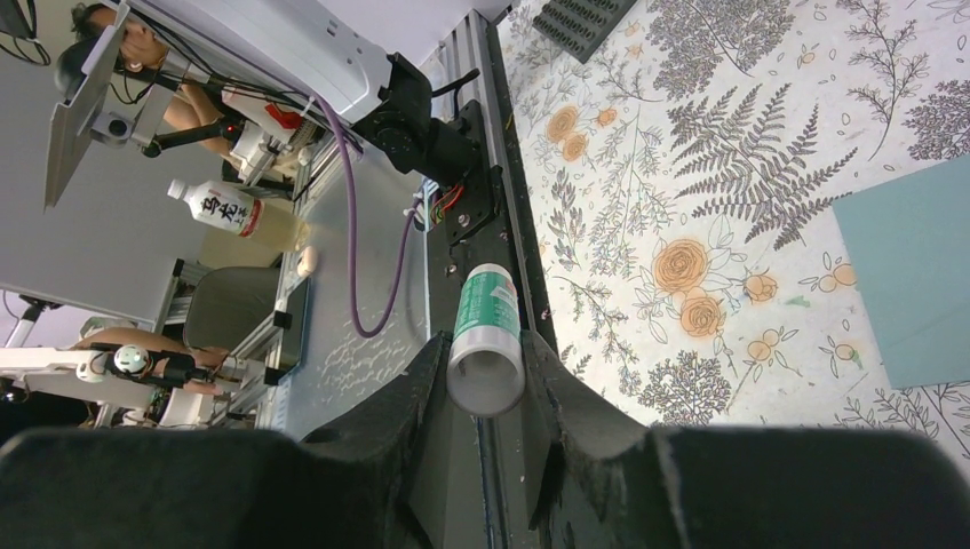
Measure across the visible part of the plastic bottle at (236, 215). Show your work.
Real span ≈ 7.1 cm
Edges: (231, 231), (245, 193)
Apparent span = √((245 − 231)² + (231 − 193)²) = 40 px
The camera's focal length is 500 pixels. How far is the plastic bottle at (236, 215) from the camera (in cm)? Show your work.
Distance from the camera = focal length × real span / apparent span = 500 × 7.1 / 40 = 88.8 cm
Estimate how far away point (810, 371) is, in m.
0.26
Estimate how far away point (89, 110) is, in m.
0.71
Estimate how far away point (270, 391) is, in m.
0.79
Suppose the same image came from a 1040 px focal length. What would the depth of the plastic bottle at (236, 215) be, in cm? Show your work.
Distance from the camera = focal length × real span / apparent span = 1040 × 7.1 / 40 = 184.6 cm
